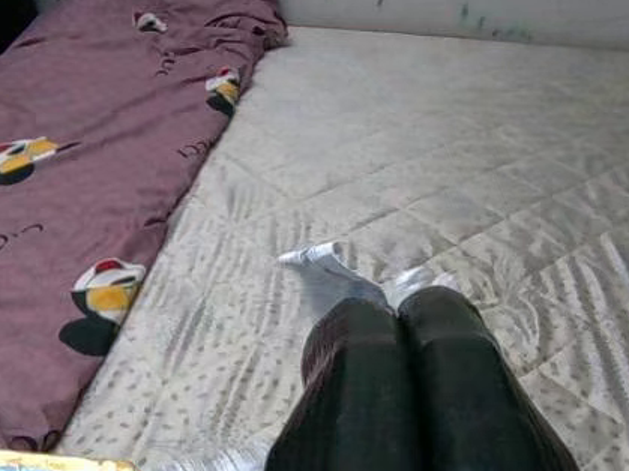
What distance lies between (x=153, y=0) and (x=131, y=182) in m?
0.583

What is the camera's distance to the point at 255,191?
2.723ft

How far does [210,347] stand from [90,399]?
0.116 metres

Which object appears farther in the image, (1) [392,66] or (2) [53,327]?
(1) [392,66]

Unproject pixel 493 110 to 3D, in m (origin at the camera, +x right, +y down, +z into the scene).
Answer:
(0.307, -0.213, 1.050)

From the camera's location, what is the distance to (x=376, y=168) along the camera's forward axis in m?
0.882

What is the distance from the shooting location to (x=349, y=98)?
1.080m

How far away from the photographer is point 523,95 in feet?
3.634

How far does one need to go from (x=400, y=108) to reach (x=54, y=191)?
560 mm

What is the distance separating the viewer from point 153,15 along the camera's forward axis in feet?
3.964

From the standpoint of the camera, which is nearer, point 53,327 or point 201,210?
point 53,327

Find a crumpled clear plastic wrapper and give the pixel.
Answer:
[326,267]

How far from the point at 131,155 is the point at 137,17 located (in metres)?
0.462

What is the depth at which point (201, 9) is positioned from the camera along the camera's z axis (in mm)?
1225

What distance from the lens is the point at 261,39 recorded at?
1226mm

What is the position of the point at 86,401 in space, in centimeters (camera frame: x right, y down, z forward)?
(-20.1, 14.7, 54.4)

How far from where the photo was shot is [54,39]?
1.124 m

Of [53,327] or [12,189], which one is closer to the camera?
[53,327]
